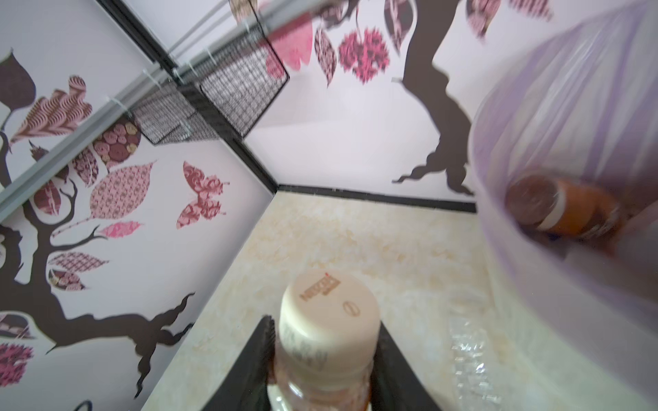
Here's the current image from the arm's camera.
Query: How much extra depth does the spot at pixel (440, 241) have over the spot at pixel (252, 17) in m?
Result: Depth difference is 0.087 m.
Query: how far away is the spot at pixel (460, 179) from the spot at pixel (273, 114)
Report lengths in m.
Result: It's about 0.443 m.
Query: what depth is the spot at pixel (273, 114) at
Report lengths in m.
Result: Somewhere near 0.577 m.
